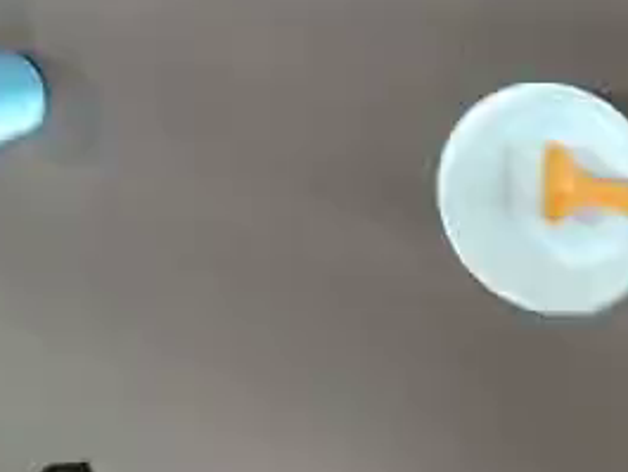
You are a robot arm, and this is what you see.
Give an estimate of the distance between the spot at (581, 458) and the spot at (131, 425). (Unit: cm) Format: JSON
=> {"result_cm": 34.5}
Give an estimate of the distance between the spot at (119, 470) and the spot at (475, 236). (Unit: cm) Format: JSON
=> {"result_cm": 38.1}
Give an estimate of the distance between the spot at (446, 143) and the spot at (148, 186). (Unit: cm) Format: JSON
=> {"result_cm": 22.9}
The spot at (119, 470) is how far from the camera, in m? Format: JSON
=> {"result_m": 0.743}
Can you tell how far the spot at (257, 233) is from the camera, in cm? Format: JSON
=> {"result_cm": 61.5}
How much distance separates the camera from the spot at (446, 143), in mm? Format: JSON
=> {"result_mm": 526}
